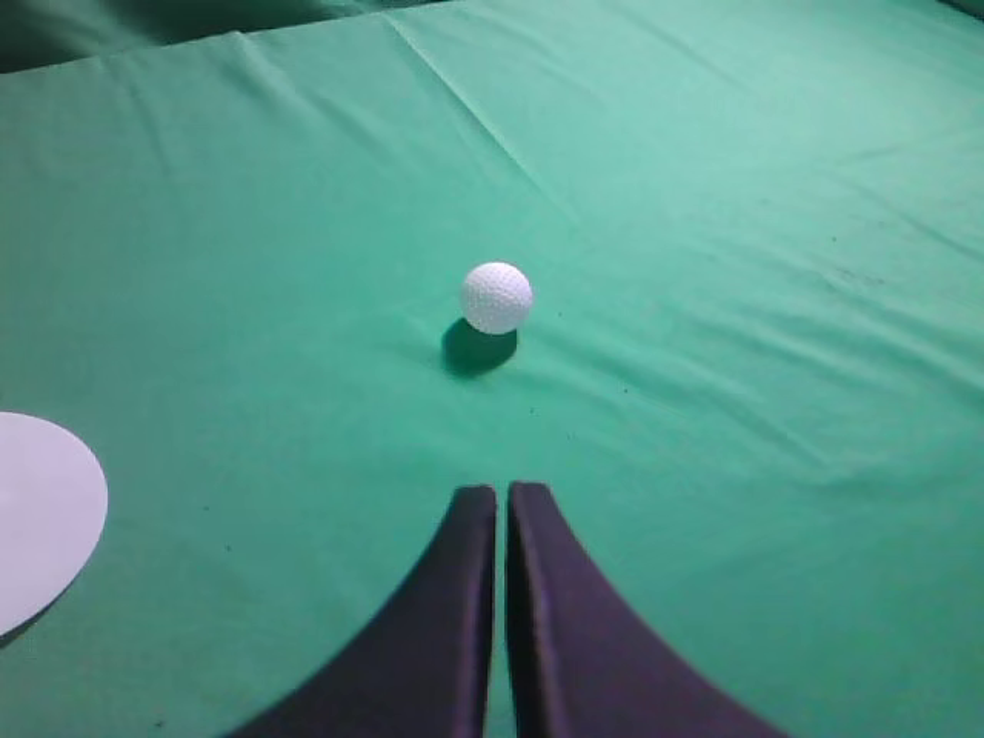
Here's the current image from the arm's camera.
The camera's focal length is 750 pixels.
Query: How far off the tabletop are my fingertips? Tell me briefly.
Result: I'd estimate 20 centimetres.
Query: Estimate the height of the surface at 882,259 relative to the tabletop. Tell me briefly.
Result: Its height is 0 centimetres.
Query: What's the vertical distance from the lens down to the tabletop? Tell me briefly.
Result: The camera is at 31 centimetres.
